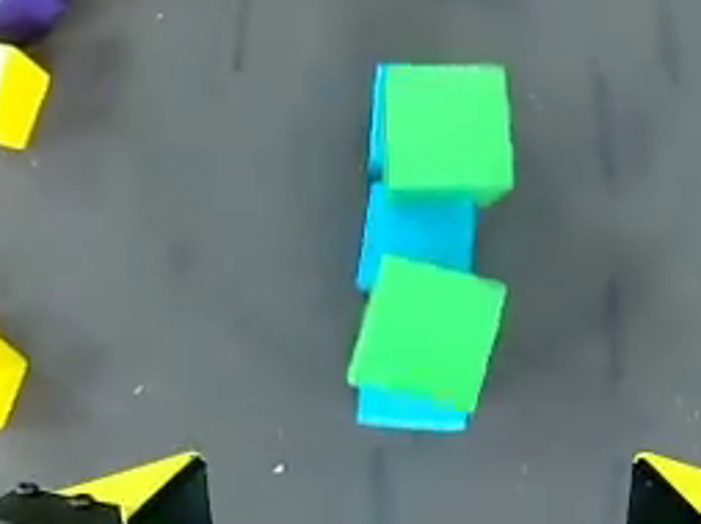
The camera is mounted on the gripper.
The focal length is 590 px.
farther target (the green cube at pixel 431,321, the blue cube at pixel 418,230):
blue cube
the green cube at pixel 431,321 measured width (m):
0.029
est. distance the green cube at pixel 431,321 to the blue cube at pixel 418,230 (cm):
3.7
